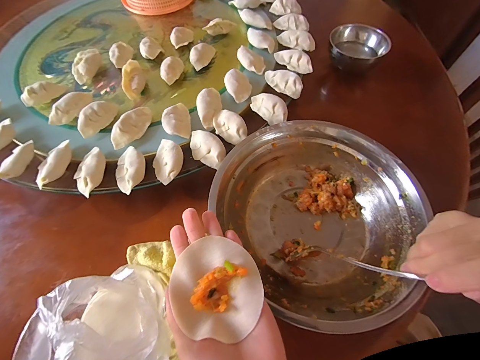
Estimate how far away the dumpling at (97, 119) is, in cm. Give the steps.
Edge pixels: (78, 131), (116, 104)
Physical span ≈ 7.2 cm
Span in the image = sqrt((116 - 78)^2 + (131 - 104)^2) = 47 px
Focal length ≈ 230 px
Depth = focal length * physical span / span in the image = 230 * 7.2 / 47 = 35.2 cm
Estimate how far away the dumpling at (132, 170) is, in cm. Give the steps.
Edge pixels: (129, 146), (129, 194)
Physical span ≈ 6.4 cm
Span in the image = 194 - 146 = 48 px
Depth = focal length * physical span / span in the image = 230 * 6.4 / 48 = 30.7 cm
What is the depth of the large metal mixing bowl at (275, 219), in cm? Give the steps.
Edge pixels: (207, 209), (431, 209)
Physical span ≈ 29.2 cm
Span in the image = 431 - 207 = 224 px
Depth = focal length * physical span / span in the image = 230 * 29.2 / 224 = 30.0 cm
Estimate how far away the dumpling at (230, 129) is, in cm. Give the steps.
Edge pixels: (215, 115), (245, 138)
Physical span ≈ 5.5 cm
Span in the image = sqrt((245 - 215)^2 + (138 - 115)^2) = 38 px
Depth = focal length * physical span / span in the image = 230 * 5.5 / 38 = 33.3 cm
